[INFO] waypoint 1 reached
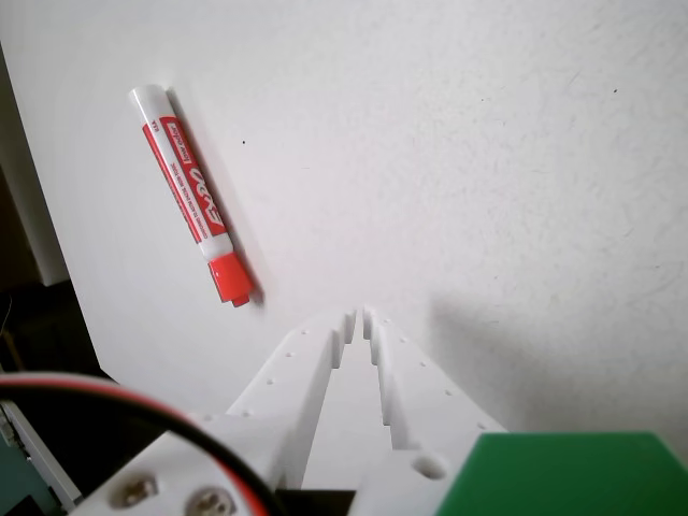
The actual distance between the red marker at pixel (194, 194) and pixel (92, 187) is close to 16.2 cm.
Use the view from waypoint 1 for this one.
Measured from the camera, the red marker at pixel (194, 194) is 19.3 cm away.
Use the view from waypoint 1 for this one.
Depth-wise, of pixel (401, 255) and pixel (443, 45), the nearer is pixel (443, 45).
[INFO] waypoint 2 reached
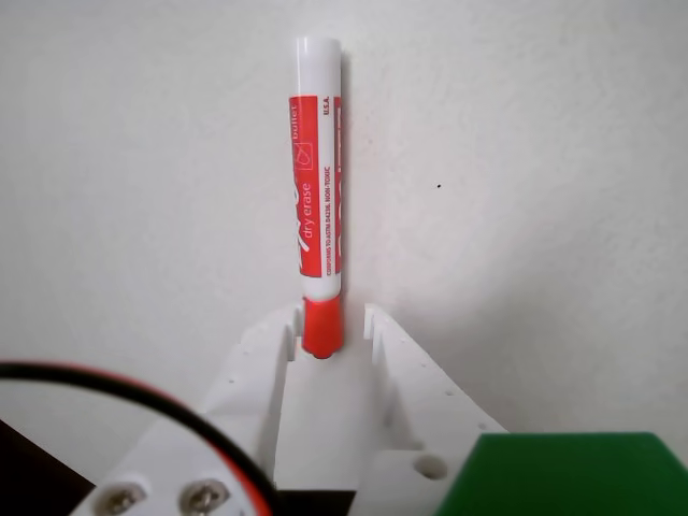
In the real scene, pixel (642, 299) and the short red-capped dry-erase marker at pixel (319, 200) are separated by 13.5 cm, point to point.
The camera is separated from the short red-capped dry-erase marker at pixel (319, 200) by 14.9 cm.
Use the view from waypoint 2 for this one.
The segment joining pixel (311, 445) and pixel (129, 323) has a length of 13.1 cm.
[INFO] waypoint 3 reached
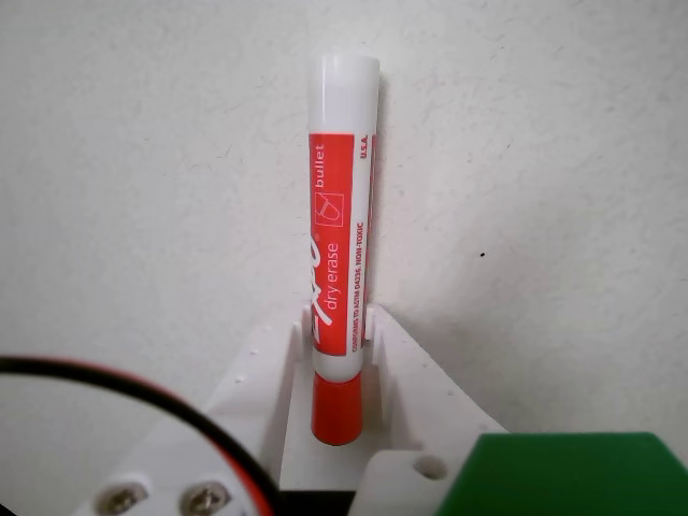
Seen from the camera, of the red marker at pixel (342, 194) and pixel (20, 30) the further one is pixel (20, 30).
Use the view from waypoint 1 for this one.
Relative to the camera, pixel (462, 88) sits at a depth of 10.7 cm.
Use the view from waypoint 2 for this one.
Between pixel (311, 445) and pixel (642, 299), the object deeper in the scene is pixel (311, 445).
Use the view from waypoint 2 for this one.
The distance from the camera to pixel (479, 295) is 16.8 cm.
